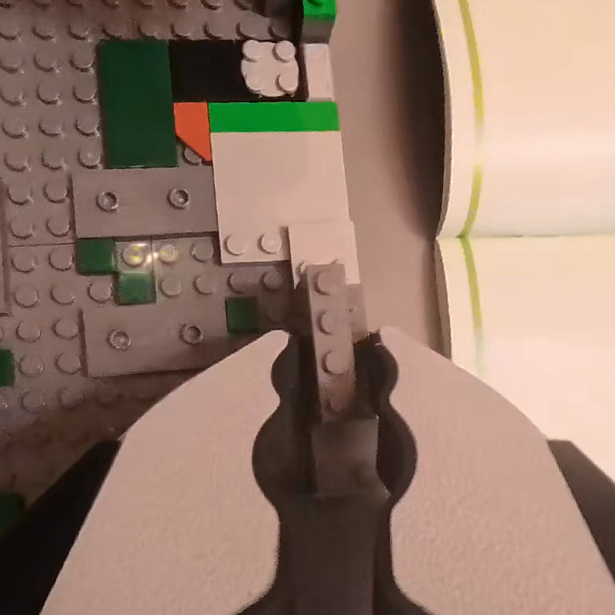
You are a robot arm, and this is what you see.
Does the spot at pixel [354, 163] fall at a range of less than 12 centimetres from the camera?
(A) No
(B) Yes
(A)
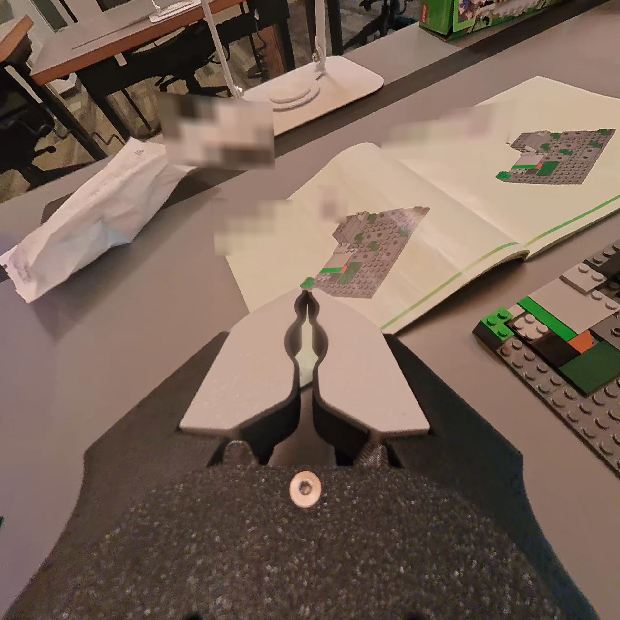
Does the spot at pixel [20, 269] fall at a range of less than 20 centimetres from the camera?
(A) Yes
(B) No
(B)
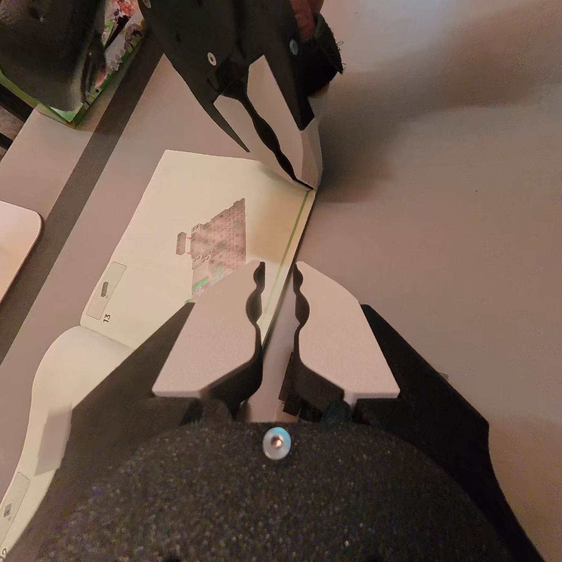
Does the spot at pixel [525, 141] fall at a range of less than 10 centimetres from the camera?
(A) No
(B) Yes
(A)
